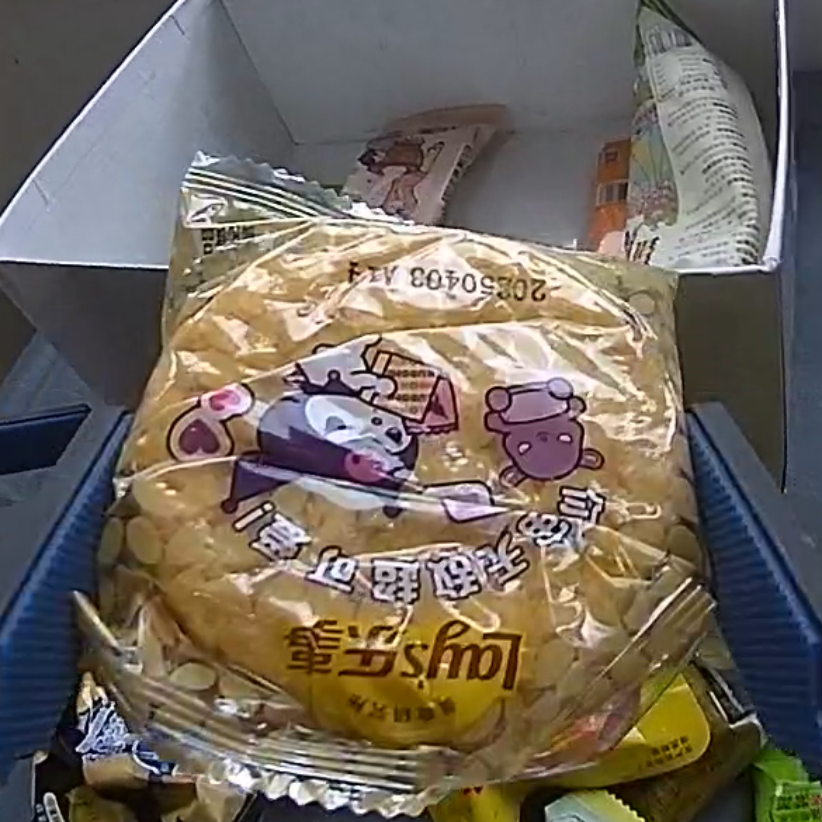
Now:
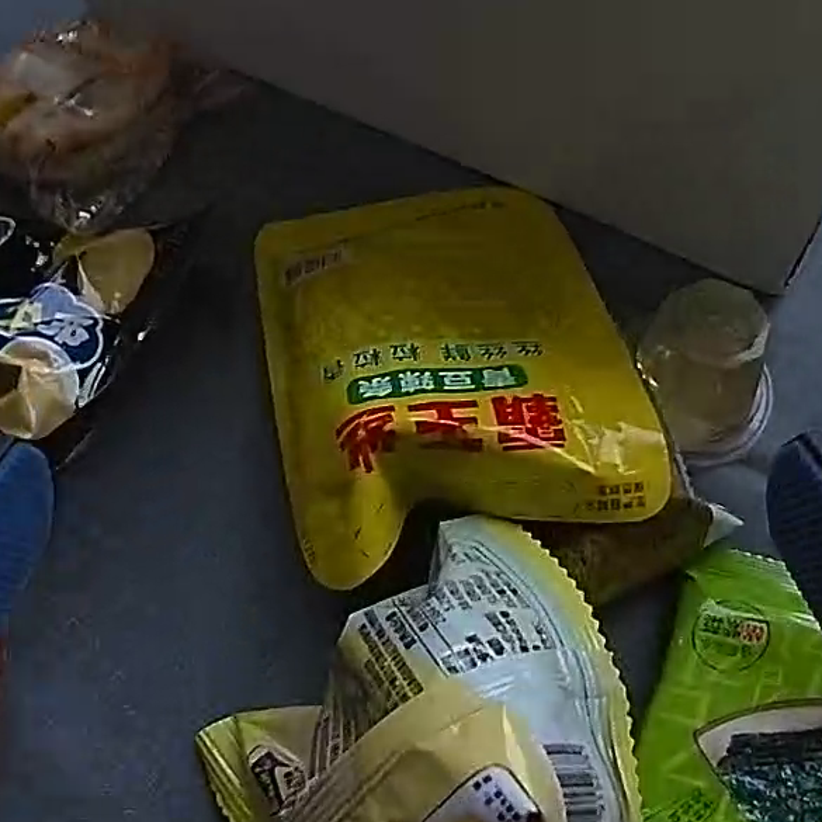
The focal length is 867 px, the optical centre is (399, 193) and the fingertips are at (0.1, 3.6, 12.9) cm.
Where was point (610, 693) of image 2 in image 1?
out of view
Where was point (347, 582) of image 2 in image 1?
out of view
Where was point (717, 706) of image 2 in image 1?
out of view
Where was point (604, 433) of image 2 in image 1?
[645, 713]
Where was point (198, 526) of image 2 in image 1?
out of view
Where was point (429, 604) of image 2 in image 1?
out of view
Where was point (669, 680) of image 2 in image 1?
out of view
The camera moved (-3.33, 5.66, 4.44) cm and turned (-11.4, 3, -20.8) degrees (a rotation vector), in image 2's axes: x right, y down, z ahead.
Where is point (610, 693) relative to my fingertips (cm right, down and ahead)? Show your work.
Match in image 1: out of view, so can't triangulate
Estimated depth ~ 12.5 cm
Right of the camera ~ 3.6 cm
Down from the camera ~ 8.4 cm
Offset = (right, down, depth) - fingertips = (3.6, 8.4, 12.5) - (0.1, 3.6, 12.9) = (3.5, 4.8, -0.4) cm
Between the fingers? no
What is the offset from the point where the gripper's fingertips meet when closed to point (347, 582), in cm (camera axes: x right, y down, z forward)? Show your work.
Match in image 1: out of view, so can't triangulate
Estimated depth ~ 16.0 cm
Right of the camera ~ -1.0 cm
Down from the camera ~ 7.7 cm
Offset = (right, down, depth) - fingertips = (-1.0, 7.7, 16.0) - (0.1, 3.6, 12.9) = (-1.1, 4.1, 3.1) cm
Between the fingers? no
